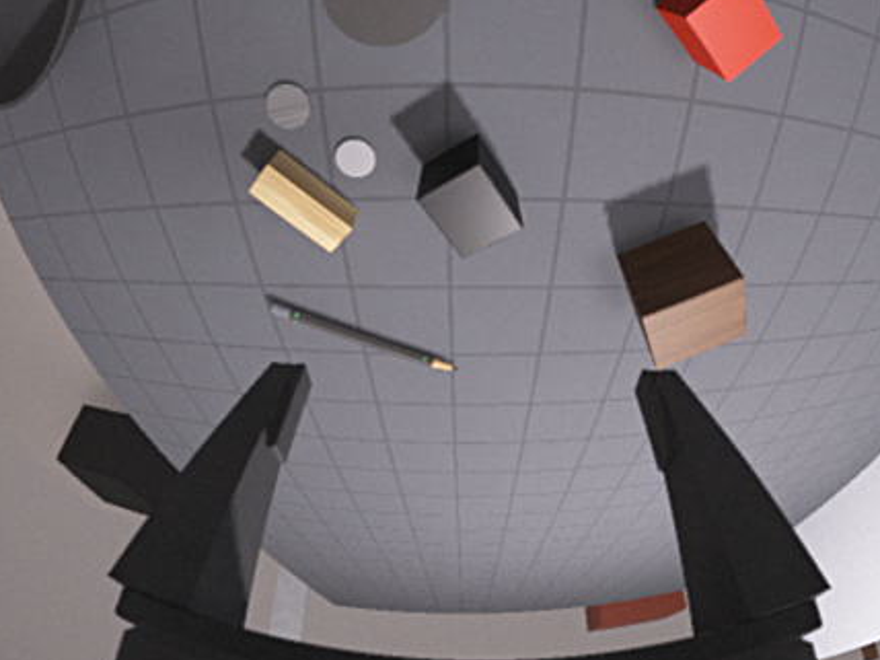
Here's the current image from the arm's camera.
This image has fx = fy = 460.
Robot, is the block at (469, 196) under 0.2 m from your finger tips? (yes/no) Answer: Yes
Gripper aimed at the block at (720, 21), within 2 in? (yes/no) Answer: No
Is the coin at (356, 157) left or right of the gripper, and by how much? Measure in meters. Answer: Left 0.057 m
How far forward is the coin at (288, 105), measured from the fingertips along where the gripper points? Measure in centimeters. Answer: Roughly 12.7 cm
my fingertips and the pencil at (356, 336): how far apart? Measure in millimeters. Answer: Roughly 188 mm
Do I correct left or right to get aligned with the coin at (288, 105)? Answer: Left
